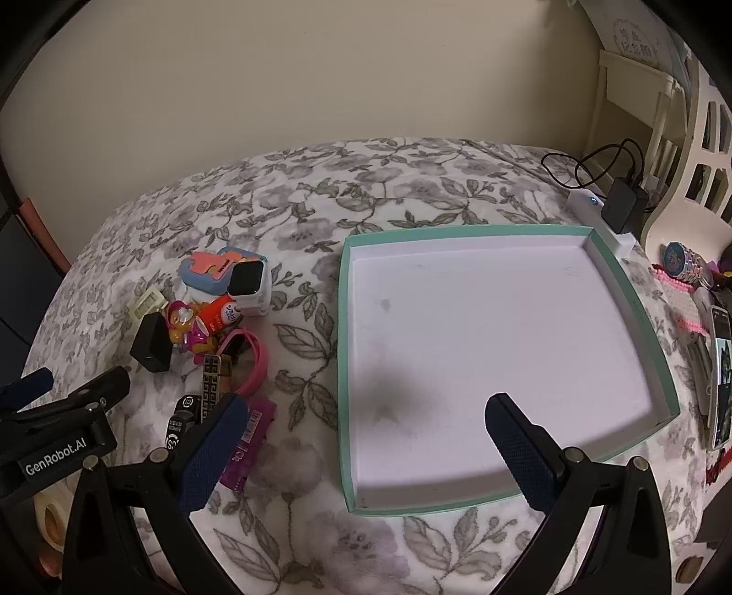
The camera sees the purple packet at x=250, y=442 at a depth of 18.3 centimetres.
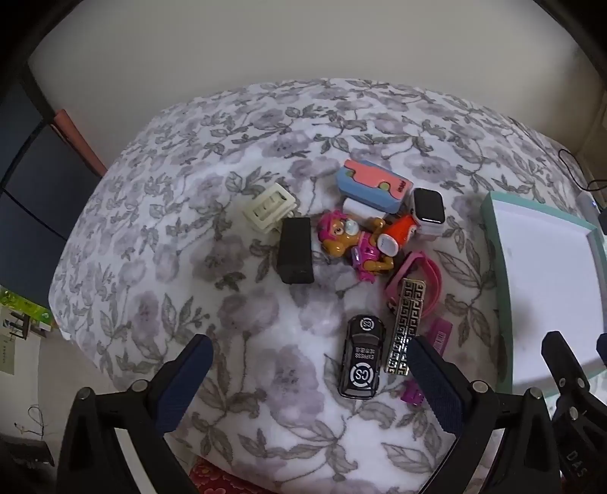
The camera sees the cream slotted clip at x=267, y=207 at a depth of 24.0 centimetres.
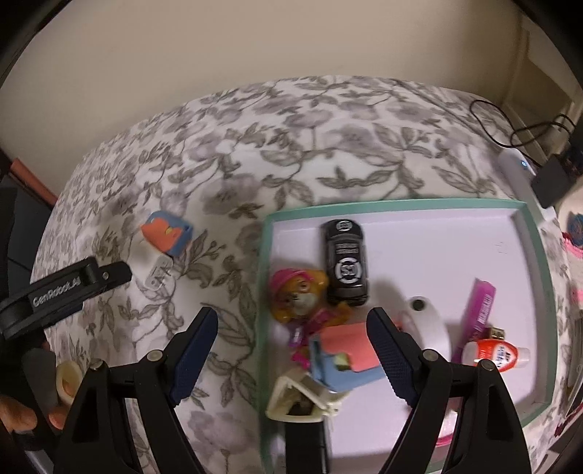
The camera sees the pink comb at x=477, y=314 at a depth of 13.4 centimetres.
